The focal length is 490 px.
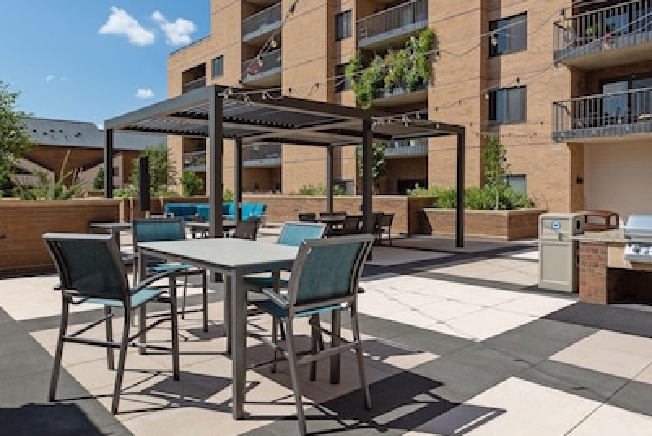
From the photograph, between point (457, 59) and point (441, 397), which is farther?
point (457, 59)

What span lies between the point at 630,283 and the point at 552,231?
1147 millimetres

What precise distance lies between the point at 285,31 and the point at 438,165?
40.3 ft

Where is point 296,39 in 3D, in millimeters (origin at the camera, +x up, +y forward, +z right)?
(9394, 25814, -1563)

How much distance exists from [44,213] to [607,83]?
682 inches

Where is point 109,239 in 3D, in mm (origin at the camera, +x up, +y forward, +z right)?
(-135, 3024, -1341)

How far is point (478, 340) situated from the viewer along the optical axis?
4.75m

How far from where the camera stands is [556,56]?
16526 millimetres

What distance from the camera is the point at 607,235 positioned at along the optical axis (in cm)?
663

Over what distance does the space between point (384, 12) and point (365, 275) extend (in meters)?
17.1

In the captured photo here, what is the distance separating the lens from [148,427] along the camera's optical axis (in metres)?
2.93

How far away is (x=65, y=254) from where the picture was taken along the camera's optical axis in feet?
10.8

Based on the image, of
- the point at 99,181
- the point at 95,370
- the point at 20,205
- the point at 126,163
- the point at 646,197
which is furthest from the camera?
the point at 126,163

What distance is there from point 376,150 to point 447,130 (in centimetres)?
734

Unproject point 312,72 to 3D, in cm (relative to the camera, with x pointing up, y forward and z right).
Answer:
(739, 2490, -68)

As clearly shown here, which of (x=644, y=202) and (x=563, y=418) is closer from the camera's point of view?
(x=563, y=418)

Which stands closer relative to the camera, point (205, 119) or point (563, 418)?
point (563, 418)

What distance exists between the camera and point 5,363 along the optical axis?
394 centimetres

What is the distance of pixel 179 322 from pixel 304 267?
2.80m

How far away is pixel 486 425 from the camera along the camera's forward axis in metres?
3.00

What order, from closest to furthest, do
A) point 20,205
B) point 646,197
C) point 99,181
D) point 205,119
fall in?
point 20,205 → point 205,119 → point 646,197 → point 99,181

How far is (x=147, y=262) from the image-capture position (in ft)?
16.4

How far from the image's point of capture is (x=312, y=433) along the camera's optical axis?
289 centimetres
